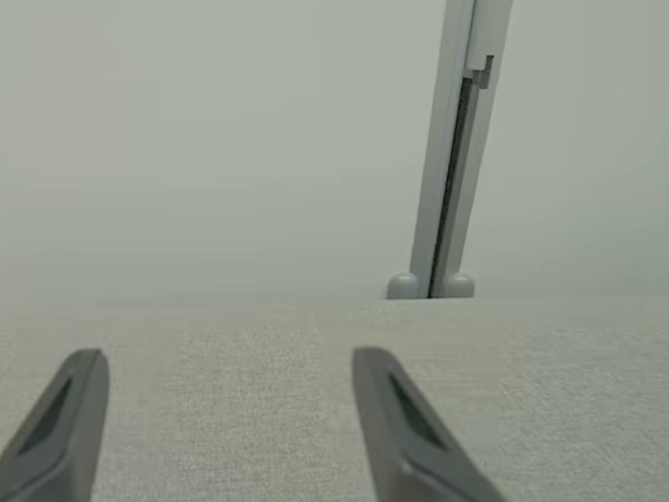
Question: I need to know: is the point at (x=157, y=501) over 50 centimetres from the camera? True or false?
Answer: false

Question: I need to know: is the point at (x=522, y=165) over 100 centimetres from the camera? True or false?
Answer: false

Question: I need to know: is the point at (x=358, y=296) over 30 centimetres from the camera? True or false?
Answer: true

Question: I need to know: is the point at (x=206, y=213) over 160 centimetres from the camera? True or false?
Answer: false

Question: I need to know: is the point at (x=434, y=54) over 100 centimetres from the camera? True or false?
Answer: false

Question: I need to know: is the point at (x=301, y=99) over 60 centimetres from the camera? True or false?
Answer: true

